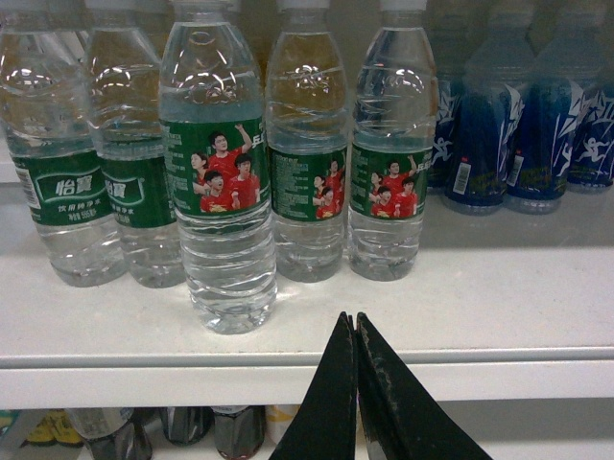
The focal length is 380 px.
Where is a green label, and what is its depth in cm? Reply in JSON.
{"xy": [308, 182], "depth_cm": 28.2}
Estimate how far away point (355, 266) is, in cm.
34.3
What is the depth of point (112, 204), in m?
0.29
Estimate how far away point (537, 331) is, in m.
0.28
